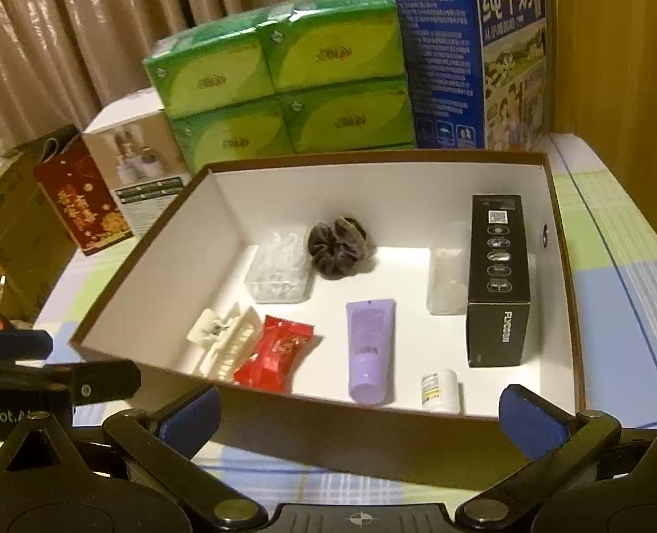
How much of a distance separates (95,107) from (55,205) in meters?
1.044

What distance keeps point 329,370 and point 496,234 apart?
0.173 m

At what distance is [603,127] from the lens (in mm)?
533

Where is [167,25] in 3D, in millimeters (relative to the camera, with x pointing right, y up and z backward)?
(-519, 766, -1130)

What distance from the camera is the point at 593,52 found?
45.8cm

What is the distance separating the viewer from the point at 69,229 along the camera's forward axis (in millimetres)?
535

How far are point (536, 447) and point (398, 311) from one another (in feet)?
0.928

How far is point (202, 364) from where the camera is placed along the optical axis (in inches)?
14.20

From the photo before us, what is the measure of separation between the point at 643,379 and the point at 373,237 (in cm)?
29.1

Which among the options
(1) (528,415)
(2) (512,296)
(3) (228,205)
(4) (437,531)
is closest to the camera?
(4) (437,531)

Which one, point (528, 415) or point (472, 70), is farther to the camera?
point (472, 70)

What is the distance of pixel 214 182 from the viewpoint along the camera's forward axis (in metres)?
0.439

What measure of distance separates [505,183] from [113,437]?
1.138 feet

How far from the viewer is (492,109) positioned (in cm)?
40.2

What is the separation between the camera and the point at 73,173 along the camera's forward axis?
48.4cm

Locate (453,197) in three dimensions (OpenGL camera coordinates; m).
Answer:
(0.112, 0.063, -0.370)

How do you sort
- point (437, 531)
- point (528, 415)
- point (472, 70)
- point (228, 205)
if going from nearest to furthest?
1. point (437, 531)
2. point (528, 415)
3. point (472, 70)
4. point (228, 205)

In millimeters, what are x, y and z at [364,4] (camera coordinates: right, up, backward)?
(29, 243, -339)

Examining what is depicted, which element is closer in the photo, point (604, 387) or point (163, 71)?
point (604, 387)

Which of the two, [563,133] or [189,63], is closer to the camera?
[189,63]

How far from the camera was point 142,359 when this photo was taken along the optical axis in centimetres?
34.2

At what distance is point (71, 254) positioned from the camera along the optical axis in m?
1.216

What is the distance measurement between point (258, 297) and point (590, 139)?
542 millimetres
